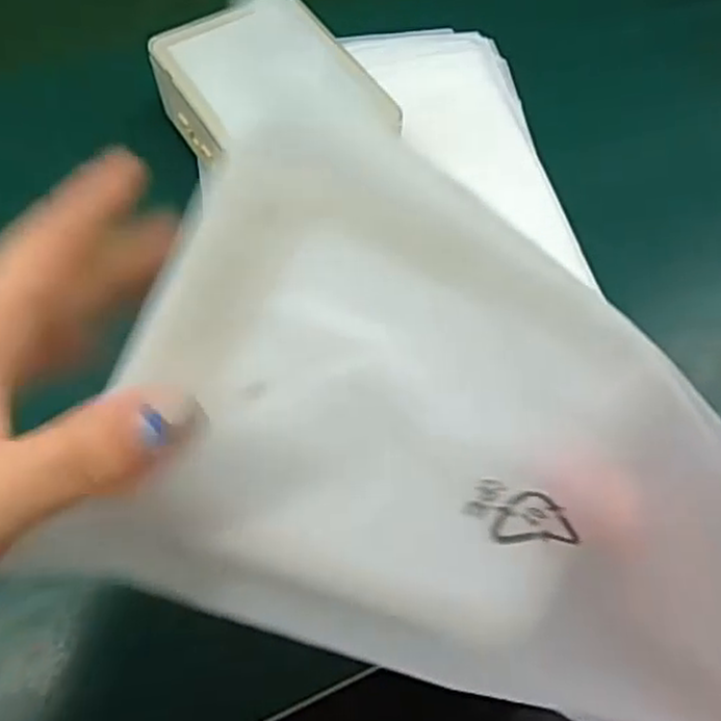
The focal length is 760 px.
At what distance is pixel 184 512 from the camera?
8.46 inches

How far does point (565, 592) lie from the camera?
240 millimetres

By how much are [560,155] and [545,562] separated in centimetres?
48.1

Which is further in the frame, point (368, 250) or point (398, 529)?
point (398, 529)

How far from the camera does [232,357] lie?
202 millimetres

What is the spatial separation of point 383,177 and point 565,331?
6.7 cm

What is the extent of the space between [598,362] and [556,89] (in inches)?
18.96

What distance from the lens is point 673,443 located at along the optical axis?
222 mm

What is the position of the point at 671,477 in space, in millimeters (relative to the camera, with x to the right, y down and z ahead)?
(90, 32, 225)

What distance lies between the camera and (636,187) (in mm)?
622

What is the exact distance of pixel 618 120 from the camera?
61.6 cm

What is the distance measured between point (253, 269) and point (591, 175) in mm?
510

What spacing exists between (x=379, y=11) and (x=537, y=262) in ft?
1.551

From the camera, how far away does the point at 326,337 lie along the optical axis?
0.679ft

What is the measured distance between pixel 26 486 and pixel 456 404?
11.0 centimetres

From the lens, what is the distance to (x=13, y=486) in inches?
7.08

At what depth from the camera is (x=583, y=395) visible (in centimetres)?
21.8

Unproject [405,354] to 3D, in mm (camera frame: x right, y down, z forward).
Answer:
(13, -3, 212)

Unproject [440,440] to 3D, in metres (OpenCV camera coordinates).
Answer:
(0.023, 0.021, 0.220)
